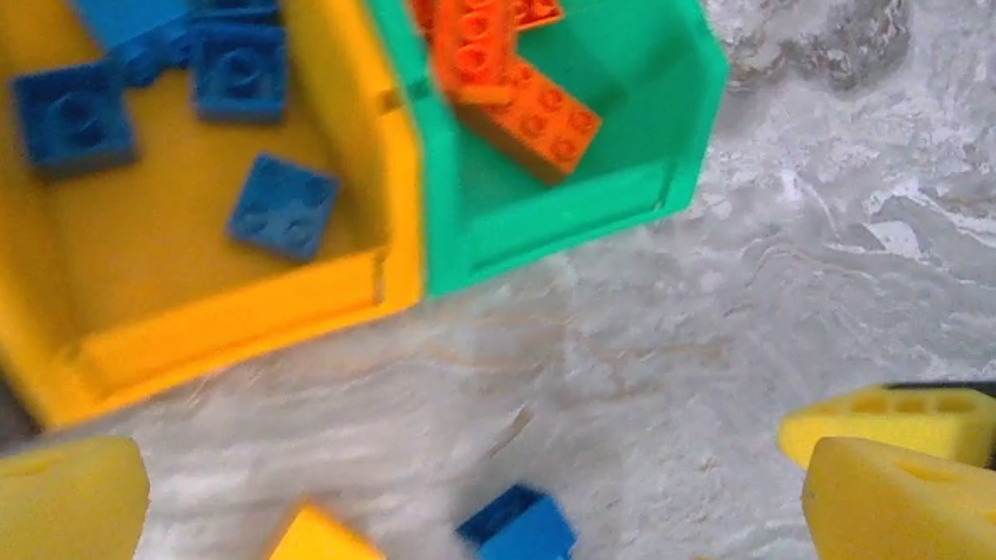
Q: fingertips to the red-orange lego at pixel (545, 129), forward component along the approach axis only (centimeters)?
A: 19 centimeters
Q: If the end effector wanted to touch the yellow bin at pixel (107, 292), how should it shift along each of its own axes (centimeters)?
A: Left by 13 centimeters; down by 5 centimeters; forward by 13 centimeters
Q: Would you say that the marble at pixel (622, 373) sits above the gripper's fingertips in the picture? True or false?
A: True
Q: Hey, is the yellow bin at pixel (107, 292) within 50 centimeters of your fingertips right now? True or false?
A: True
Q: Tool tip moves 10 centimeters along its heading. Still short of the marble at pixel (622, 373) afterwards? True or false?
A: True
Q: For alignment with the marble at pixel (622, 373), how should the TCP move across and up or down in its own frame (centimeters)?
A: Right by 6 centimeters; down by 11 centimeters
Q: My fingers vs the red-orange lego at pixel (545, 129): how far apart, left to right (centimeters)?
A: Right by 3 centimeters
